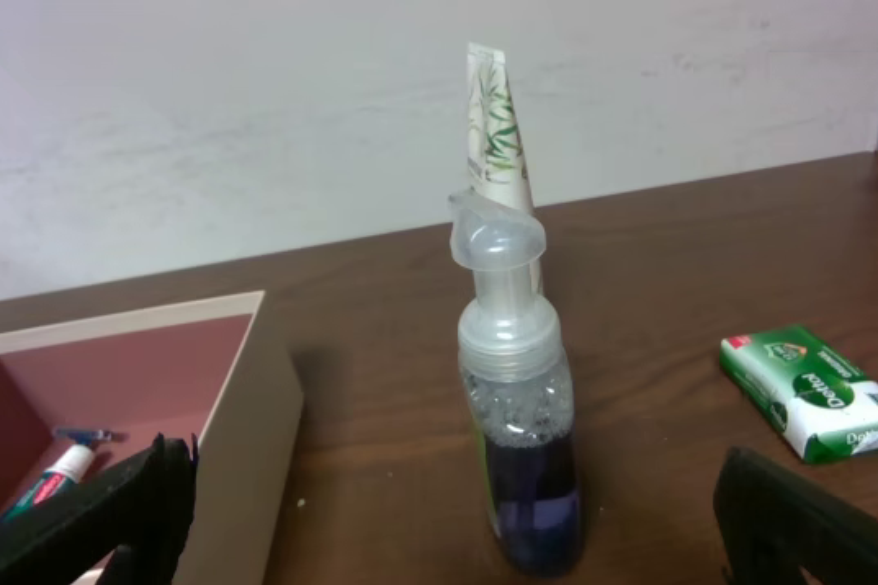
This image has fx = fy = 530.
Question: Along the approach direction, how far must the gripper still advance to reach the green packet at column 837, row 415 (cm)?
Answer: about 15.1 cm

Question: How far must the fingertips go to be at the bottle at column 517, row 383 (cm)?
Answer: about 10.5 cm

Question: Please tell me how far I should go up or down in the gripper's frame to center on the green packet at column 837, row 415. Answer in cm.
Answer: down: 10.0 cm

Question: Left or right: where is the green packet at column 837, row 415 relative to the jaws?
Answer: right

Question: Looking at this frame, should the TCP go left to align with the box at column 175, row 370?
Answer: yes

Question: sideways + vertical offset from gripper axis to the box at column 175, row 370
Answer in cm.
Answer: left: 18.6 cm and down: 12.2 cm

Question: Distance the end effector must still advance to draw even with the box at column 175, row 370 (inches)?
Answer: about 8.8 in

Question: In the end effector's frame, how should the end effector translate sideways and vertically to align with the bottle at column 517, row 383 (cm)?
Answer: right: 2.3 cm and down: 4.1 cm

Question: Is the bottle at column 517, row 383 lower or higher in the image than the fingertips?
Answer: higher

